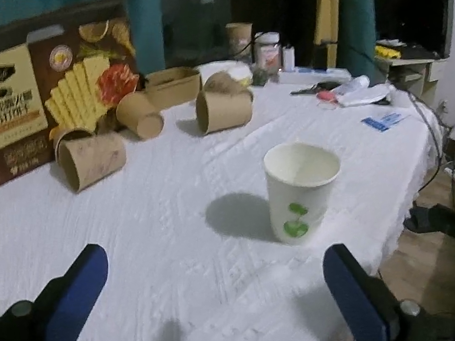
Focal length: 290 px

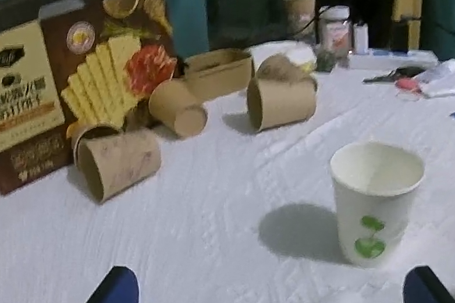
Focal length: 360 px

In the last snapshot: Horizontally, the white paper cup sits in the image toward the right.
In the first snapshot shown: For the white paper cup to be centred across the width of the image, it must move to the left.
